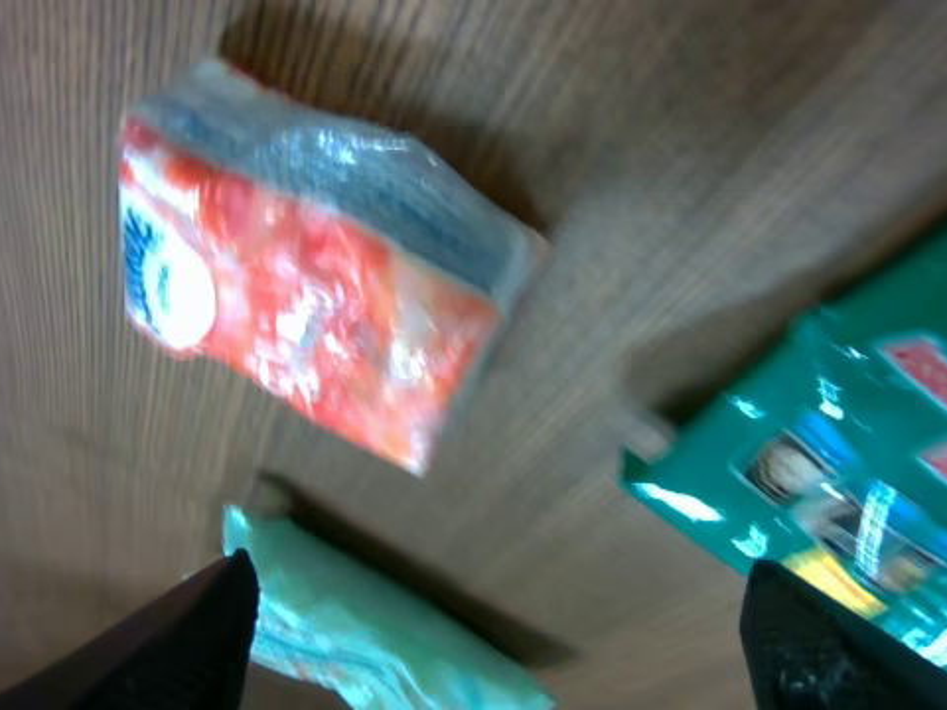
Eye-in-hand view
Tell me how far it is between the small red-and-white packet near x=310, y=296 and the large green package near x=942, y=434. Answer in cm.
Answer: About 11.3 centimetres.
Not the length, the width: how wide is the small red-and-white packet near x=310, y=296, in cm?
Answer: I'd say 6.7 centimetres.
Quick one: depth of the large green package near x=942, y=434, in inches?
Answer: That's 4.4 inches.
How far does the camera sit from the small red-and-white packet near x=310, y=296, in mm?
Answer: It's about 113 millimetres away.
